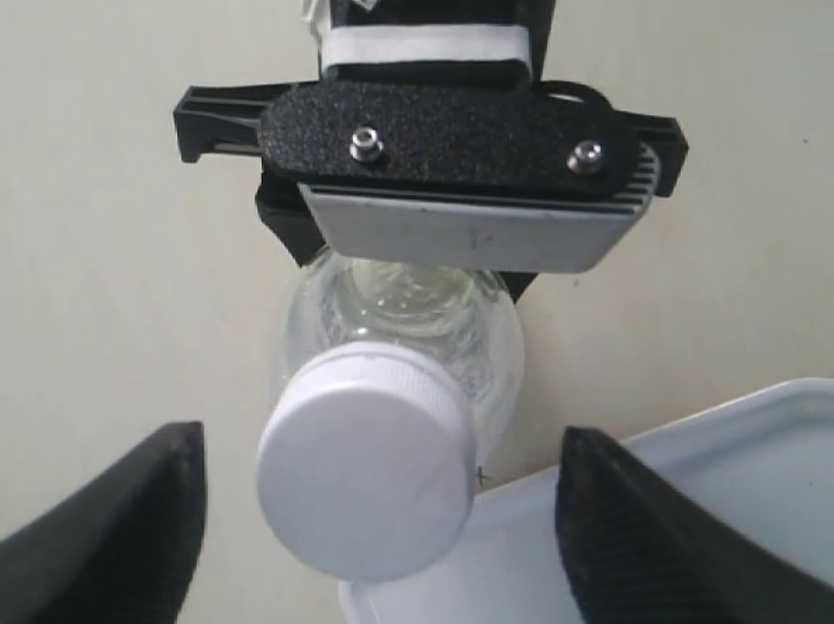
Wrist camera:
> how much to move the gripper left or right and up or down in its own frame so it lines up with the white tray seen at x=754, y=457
16.5 centimetres to the right / 10.7 centimetres down
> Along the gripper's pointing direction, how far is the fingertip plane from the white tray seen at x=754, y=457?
approx. 16.5 centimetres
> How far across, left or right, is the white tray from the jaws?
16.5 centimetres to the right
